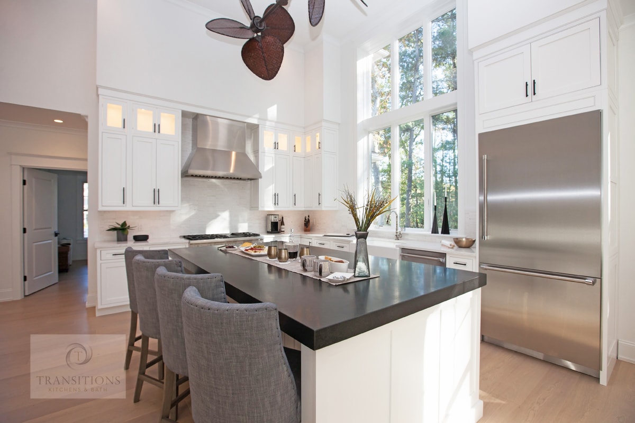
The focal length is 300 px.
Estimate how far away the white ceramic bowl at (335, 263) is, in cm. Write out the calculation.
Opposite edges: (318, 258), (349, 262)
Real span: about 18.3 cm
Span in the image = sqrt((349 - 318)^2 + (262 - 258)^2) = 31 px
Depth = focal length * real span / span in the image = 300 * 18.3 / 31 = 177.1 cm
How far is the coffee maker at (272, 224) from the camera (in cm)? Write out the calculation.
Opposite edges: (272, 213), (272, 233)
Real span: about 36.9 cm
Span in the image = 233 - 213 = 20 px
Depth = focal length * real span / span in the image = 300 * 36.9 / 20 = 553.5 cm
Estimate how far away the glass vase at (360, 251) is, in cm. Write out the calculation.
Opposite edges: (362, 231), (361, 277)
Real span: about 25.7 cm
Span in the image = sqrt((362 - 361)^2 + (277 - 231)^2) = 46 px
Depth = focal length * real span / span in the image = 300 * 25.7 / 46 = 167.6 cm
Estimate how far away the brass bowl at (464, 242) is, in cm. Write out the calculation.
Opposite edges: (453, 240), (475, 240)
Real span: about 24.0 cm
Span in the image = 475 - 453 = 22 px
Depth = focal length * real span / span in the image = 300 * 24.0 / 22 = 327.3 cm
